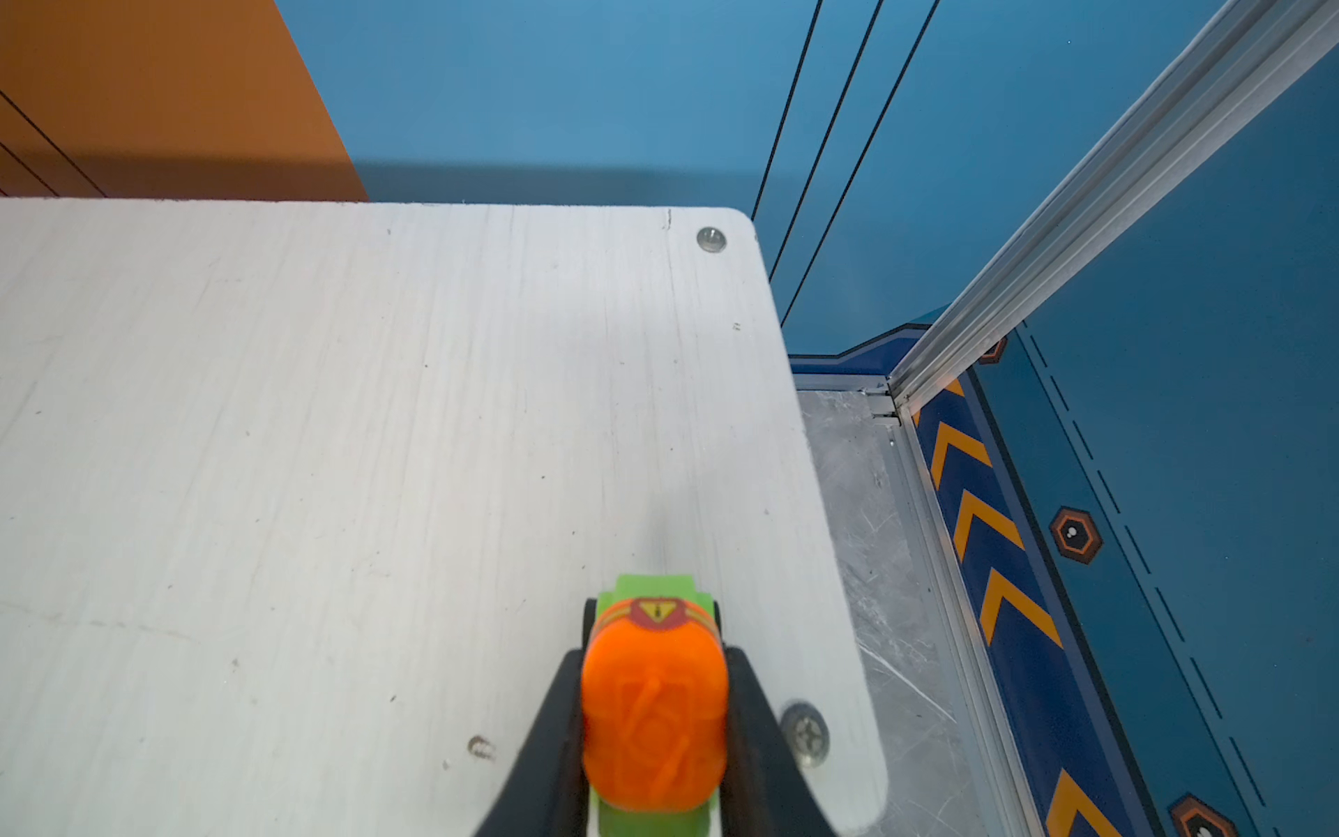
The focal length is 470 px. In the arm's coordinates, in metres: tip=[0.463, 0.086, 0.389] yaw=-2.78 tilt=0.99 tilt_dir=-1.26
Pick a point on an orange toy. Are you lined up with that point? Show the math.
Orange toy: at (653, 672)
Spot straight below the gripper: (648, 673)
Gap right in the image ≈ -0.001 m
Gap up in the image ≈ -0.001 m
Image right, in the arm's axes = (cos(yaw), sin(yaw)) = (cos(-2.78), sin(-2.78)) = (-0.935, -0.354)
Image up, in the arm's axes = (-sin(yaw), cos(yaw)) = (0.354, -0.935)
Move = gap right · image right + gap up · image up = -0.001 · (-0.935, -0.354) + (-0.001) · (0.354, -0.935) = (0.001, 0.001) m
Goal = tip + move = (0.463, 0.086) + (0.001, 0.001) = (0.464, 0.087) m
Length of the move = √(0.001² + 0.001²) = 0.001 m
Lined up (within 0.02 m)? 0.001 < 0.02, so yes
